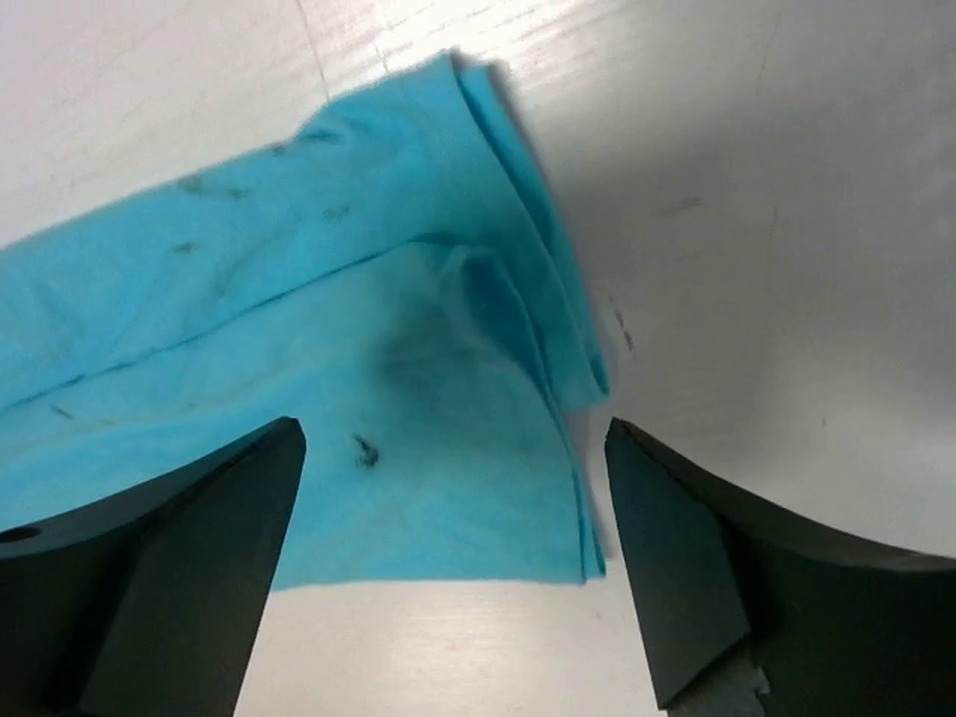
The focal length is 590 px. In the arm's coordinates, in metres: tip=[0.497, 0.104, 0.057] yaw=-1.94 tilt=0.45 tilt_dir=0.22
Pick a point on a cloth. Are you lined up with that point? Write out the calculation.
Cloth: pixel (363, 280)
Where the gripper would land: (488, 365)
Gap right in the picture ≈ -0.038 m
Gap up in the picture ≈ 0.025 m
Picture right, in the arm's axes = (cos(yaw), sin(yaw)) = (cos(-1.94), sin(-1.94)) = (-0.361, -0.933)
Picture up, in the arm's axes = (-sin(yaw), cos(yaw)) = (0.933, -0.361)
Move = gap right × picture right + gap up × picture up = -0.038 × (-0.361, -0.933) + 0.025 × (0.933, -0.361) = (0.037, 0.026) m
Goal = tip + move = (0.497, 0.104) + (0.037, 0.026) = (0.534, 0.130) m
Distance to move = √(0.037² + 0.026²) = 0.045 m
Lined up (within 0.02 m)? 0.045 ≥ 0.02, so no
